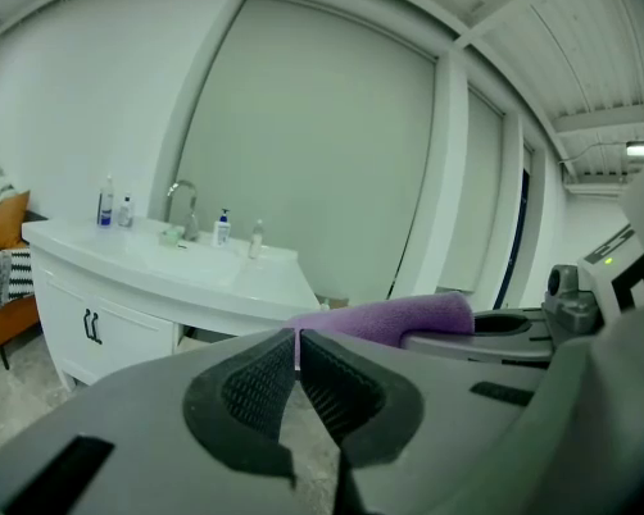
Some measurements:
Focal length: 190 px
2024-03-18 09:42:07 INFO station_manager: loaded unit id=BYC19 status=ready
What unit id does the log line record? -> The log line records the unit id BYC19.
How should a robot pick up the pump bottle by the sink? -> Grip its body, keeping it upright
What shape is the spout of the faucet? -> A curved arch
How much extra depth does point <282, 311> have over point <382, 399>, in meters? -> 0.40 meters.
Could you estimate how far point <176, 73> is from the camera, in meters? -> 0.54 meters.
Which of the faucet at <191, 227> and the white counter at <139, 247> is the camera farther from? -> The faucet.
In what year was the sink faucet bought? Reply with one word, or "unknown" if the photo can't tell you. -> Unknown
